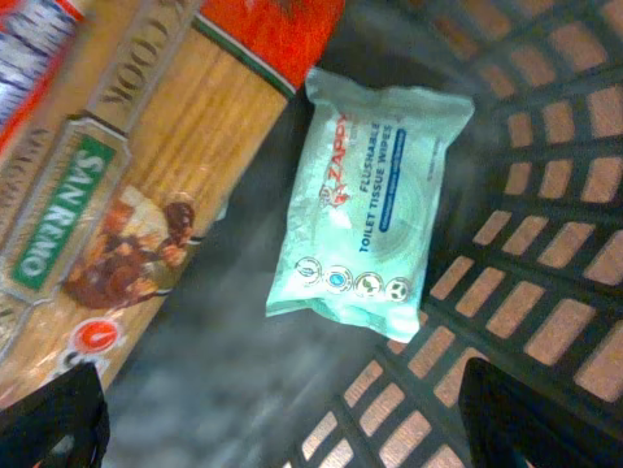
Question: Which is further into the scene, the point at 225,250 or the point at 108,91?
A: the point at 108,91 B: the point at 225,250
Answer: B

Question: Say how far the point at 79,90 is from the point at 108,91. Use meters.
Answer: 0.010 m

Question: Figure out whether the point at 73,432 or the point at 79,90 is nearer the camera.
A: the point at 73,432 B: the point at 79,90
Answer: A

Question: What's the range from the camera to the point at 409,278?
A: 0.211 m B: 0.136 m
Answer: A

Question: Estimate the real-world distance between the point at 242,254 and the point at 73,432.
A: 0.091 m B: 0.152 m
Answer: B

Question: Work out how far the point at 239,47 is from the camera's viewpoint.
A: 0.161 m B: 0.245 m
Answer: A

